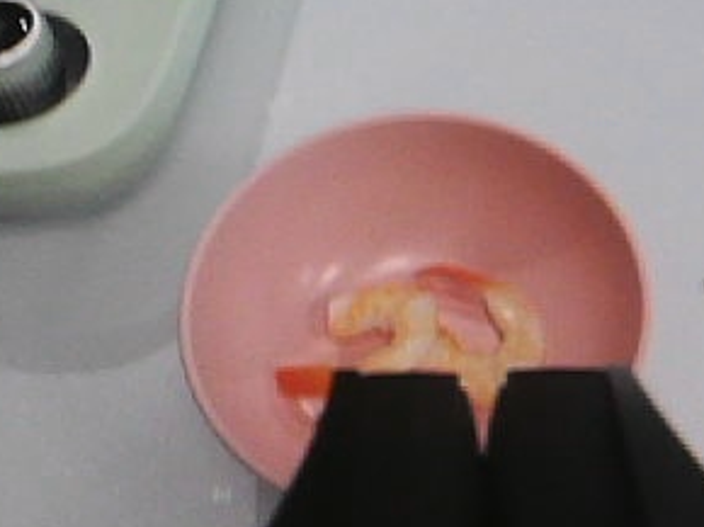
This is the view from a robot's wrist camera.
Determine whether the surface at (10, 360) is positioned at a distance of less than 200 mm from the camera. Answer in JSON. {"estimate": false}
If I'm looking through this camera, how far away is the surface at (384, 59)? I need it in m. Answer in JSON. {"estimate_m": 0.472}
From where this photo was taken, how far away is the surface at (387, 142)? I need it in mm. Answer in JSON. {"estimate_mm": 381}
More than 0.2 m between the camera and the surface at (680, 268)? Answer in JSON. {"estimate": true}
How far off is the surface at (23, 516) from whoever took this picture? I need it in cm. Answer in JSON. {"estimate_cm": 38.9}
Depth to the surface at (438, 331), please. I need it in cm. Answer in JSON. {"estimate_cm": 38.6}
